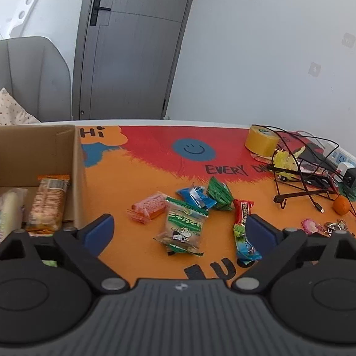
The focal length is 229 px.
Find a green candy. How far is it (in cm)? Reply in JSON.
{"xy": [220, 195], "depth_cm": 32.0}
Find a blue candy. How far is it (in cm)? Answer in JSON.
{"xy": [194, 198], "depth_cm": 31.8}
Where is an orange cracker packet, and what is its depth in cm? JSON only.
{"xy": [48, 202], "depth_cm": 23.3}
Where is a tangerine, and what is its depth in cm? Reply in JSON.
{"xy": [341, 204], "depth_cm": 39.0}
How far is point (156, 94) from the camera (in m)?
2.001
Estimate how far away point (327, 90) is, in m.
0.703
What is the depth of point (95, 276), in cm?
6.2
